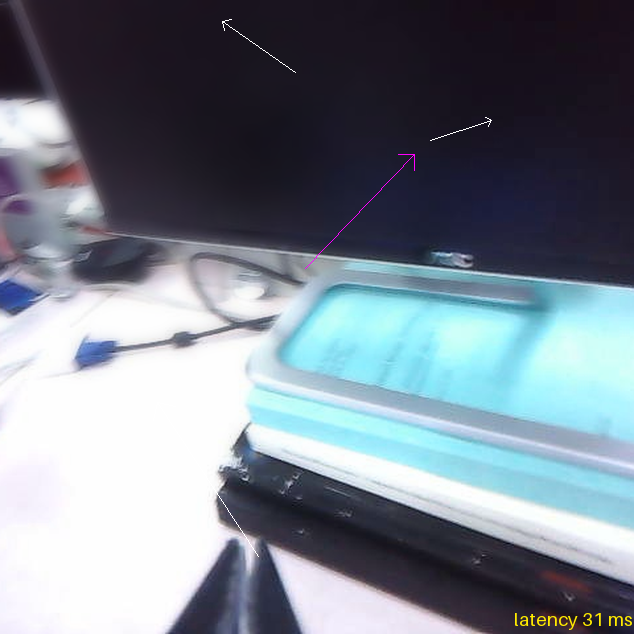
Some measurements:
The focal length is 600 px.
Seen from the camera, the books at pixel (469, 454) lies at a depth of 342 millimetres.
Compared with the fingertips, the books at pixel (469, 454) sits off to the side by 96 millimetres right.
